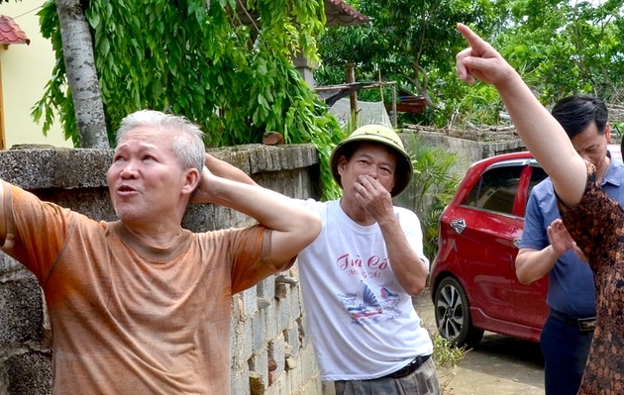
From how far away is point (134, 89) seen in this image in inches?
233

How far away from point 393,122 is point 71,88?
13848mm

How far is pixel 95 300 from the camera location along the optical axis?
9.26 feet

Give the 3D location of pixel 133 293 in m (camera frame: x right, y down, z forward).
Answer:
(-0.46, 0.25, 2.85)

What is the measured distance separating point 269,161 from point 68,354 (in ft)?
7.49

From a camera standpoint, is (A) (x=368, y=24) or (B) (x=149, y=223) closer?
(B) (x=149, y=223)

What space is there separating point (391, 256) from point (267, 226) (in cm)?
80

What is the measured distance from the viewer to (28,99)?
18.1 m

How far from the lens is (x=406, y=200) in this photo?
1405 cm

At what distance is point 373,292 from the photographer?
12.7 feet

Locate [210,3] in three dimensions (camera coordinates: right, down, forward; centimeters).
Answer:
(-56, -109, 600)

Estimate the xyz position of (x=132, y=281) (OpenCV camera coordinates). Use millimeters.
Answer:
(-464, 219, 2861)

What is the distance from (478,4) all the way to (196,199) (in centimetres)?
1902

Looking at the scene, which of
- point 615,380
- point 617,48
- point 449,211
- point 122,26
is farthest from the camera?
point 617,48

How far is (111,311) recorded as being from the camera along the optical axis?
9.29ft

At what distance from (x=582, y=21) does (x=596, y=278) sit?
24835 millimetres

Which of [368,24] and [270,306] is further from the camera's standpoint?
[368,24]

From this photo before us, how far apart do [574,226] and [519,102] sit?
0.44 metres

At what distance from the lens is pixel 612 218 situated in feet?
8.77

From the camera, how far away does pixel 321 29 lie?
21.3 feet

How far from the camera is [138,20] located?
5.85 m

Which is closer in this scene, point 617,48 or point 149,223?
point 149,223

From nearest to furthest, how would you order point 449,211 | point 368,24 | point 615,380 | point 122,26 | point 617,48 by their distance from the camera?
point 615,380
point 122,26
point 449,211
point 368,24
point 617,48
